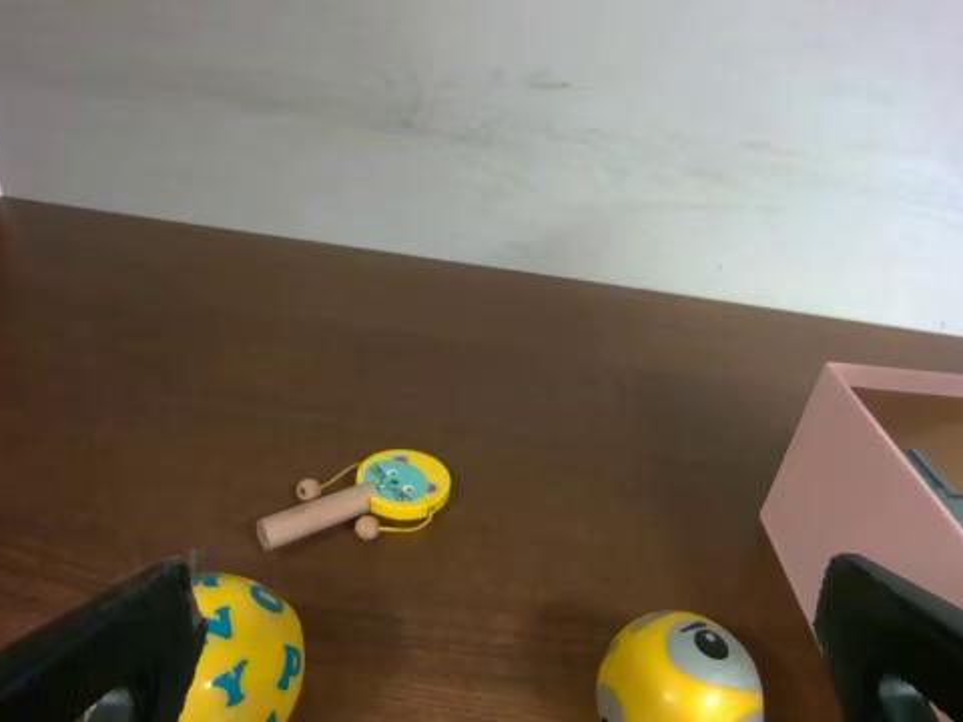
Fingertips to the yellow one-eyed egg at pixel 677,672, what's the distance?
~0.149m.
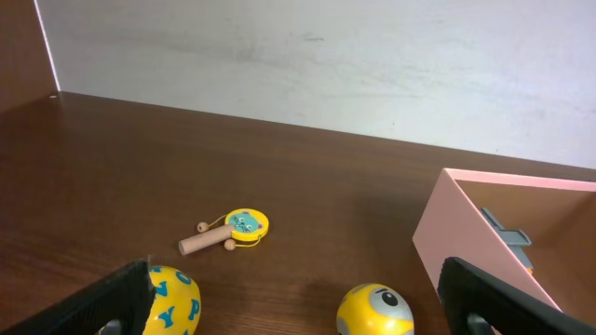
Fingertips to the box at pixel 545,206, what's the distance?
~0.370m.
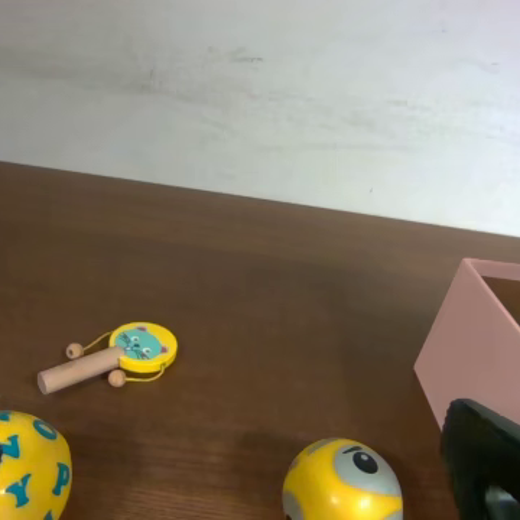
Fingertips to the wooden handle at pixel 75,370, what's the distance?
~0.236m.
